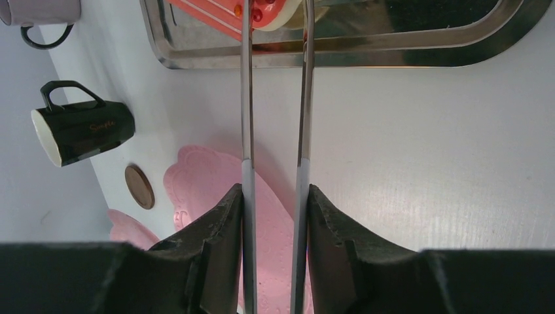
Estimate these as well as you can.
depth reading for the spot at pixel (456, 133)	17.4 cm
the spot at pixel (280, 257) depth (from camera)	32.9 cm
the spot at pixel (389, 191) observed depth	21.6 cm
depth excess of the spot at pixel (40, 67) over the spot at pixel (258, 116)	35.6 cm
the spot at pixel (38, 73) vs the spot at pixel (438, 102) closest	The spot at pixel (438, 102)
